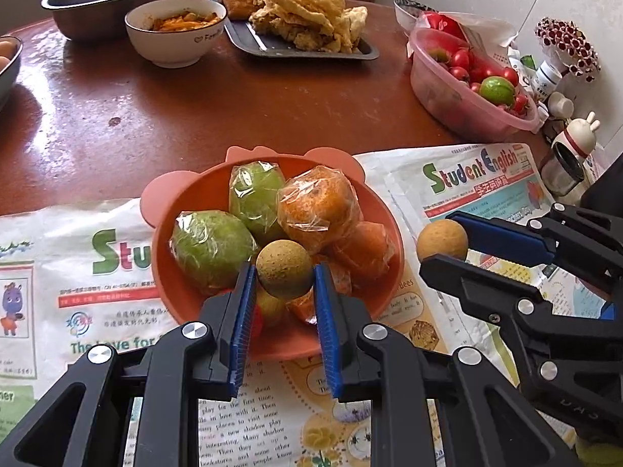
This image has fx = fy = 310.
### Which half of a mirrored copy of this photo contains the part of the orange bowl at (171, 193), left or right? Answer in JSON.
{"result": "right"}

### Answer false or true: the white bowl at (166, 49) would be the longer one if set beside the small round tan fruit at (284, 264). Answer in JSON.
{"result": "true"}

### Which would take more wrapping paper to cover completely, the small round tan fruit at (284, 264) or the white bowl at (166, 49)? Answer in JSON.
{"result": "the white bowl"}

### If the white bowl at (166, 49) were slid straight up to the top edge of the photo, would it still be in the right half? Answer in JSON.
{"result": "no"}

